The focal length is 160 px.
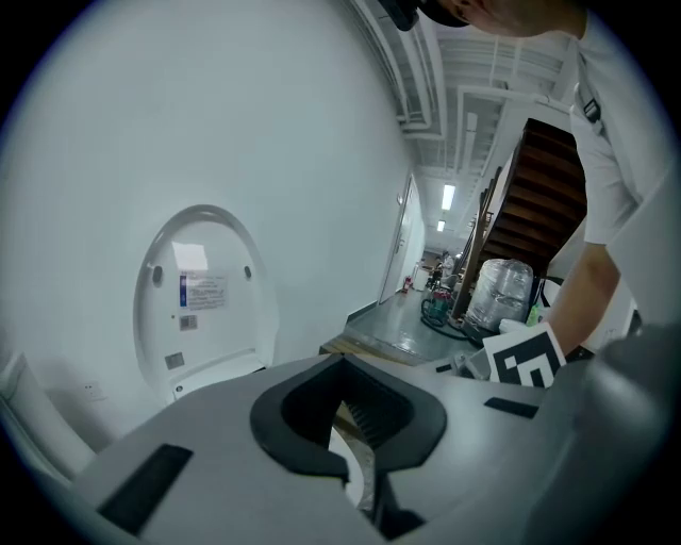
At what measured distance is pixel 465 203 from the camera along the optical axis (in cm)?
309.6

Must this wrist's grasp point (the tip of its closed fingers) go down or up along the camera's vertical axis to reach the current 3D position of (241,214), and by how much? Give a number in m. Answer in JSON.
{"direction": "up", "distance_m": 0.256}

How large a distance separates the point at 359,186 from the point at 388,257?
123.1cm

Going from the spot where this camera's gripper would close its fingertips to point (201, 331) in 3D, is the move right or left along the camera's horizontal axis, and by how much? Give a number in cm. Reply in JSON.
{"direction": "left", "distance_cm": 40.8}

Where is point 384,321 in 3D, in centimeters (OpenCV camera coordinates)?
(50.1, 57.4, 180.5)

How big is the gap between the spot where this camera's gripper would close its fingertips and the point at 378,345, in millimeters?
1399

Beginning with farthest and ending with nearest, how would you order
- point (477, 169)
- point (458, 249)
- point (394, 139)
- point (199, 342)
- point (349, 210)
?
1. point (458, 249)
2. point (477, 169)
3. point (394, 139)
4. point (349, 210)
5. point (199, 342)

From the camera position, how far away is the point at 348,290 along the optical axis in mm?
1345

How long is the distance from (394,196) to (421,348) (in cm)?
167.0

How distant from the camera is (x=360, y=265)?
1.406 m

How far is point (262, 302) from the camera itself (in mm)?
537

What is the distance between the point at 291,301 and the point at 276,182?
1.853 ft

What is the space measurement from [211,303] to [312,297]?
1.981 ft

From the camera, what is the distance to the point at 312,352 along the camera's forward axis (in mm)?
1126

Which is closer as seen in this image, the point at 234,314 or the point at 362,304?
the point at 234,314

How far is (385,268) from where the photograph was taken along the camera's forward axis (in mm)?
2126

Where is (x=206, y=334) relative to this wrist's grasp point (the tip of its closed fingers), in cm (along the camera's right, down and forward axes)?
(-40.1, 12.7, 26.1)

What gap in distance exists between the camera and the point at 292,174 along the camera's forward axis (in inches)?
23.74

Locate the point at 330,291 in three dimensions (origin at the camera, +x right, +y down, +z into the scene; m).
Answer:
(-0.080, 0.126, 1.111)

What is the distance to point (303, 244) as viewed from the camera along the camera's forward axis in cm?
77.9

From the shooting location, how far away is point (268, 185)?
53.7 centimetres

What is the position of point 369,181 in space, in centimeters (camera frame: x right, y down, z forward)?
(22.2, -73.1, 116.8)

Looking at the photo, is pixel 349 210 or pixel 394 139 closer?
pixel 349 210

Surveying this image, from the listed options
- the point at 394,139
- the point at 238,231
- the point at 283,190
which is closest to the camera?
the point at 238,231

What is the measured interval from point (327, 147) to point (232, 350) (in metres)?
0.994

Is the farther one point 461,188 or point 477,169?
point 461,188

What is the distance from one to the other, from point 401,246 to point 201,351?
8.659ft
